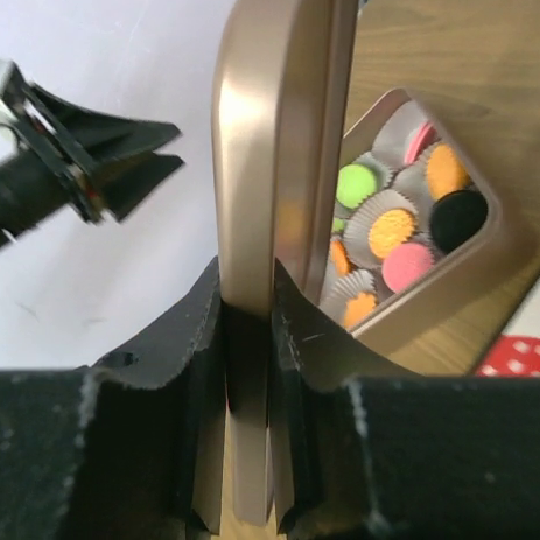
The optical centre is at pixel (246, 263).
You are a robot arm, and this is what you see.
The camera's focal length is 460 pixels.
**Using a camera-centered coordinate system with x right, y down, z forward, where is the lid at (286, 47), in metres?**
(0.008, -0.041, 0.087)

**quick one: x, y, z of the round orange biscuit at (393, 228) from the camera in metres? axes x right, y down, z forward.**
(0.138, -0.034, 0.429)

